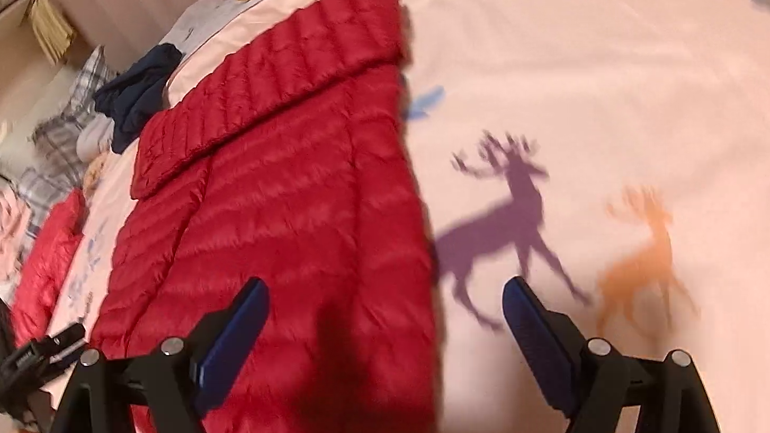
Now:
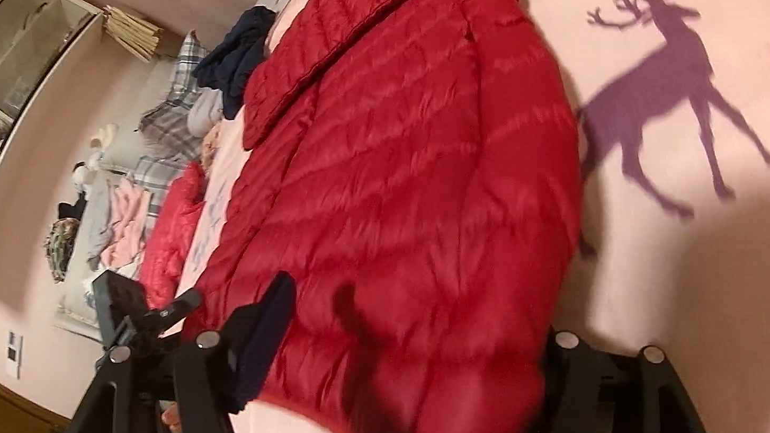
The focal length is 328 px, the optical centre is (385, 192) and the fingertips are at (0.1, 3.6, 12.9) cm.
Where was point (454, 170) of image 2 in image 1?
[333, 287]
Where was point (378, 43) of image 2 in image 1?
[272, 138]
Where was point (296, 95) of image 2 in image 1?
[190, 162]
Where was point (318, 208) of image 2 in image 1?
[210, 287]
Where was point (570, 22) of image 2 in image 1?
[437, 160]
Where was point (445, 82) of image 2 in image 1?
[328, 201]
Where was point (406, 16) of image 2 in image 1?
[302, 119]
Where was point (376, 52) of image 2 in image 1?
[269, 148]
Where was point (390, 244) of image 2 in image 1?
[281, 338]
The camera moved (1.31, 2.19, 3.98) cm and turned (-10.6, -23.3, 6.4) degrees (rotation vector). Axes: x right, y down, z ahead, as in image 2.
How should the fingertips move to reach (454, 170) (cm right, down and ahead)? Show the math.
In image 1: (333, 287)
Lens distortion: too large to triangulate
Depth ≈ 11.8 cm
Right of the camera = (x − centre x) × depth ÷ focal length = (454 − 385) × 11.8 ÷ 328 = 2.5 cm
Down from the camera = (y − centre y) × depth ÷ focal length = (170 − 192) × 11.8 ÷ 328 = -0.8 cm
From the fingertips = (right, down, depth) − fingertips = (2.5, -0.8, 11.8) − (0.1, 3.6, 12.9) = (2.4, -4.4, -1.1) cm
Between the fingers? no
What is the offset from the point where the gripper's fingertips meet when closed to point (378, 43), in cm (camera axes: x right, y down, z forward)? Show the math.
In image 1: (272, 138)
Lens distortion: too large to triangulate
Depth ≈ 22.8 cm
Right of the camera ≈ -0.5 cm
Down from the camera ≈ -11.2 cm
From the fingertips = (right, down, depth) − fingertips = (-0.5, -11.2, 22.8) − (0.1, 3.6, 12.9) = (-0.6, -14.8, 9.9) cm
Between the fingers? no
